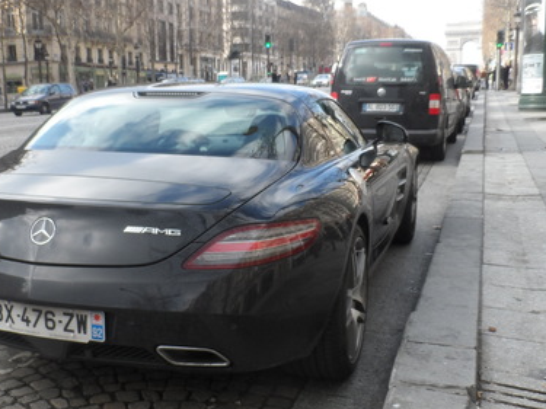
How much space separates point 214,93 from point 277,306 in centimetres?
158

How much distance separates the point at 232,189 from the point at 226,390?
0.94m

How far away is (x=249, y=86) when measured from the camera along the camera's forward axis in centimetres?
383

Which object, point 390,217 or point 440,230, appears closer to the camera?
point 390,217

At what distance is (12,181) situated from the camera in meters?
2.77

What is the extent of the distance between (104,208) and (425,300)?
216 centimetres

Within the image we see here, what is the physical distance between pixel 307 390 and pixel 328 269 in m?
0.65

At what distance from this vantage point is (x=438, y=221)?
662 cm

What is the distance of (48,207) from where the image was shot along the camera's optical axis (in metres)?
2.49

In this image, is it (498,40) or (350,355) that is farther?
(498,40)

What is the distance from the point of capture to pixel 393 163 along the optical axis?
4652mm

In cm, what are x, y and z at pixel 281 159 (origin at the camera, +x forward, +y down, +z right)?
(307, -20, 4)

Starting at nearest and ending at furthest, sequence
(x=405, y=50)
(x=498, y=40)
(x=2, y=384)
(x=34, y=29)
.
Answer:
(x=2, y=384) → (x=405, y=50) → (x=498, y=40) → (x=34, y=29)

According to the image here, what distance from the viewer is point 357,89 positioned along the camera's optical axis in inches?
420

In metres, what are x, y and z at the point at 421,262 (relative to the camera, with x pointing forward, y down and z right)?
(5.18, 0.42, 1.08)

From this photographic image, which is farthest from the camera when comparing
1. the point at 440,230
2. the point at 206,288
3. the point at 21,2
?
the point at 21,2

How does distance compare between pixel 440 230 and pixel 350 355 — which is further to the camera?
pixel 440 230

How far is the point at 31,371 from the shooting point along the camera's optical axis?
308 centimetres

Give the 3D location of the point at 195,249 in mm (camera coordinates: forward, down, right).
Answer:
(2369, 156, -267)

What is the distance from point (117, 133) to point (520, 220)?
4.15 meters

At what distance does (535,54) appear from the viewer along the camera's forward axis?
62.5 ft

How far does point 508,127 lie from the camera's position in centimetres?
1623

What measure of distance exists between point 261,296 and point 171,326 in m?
0.33
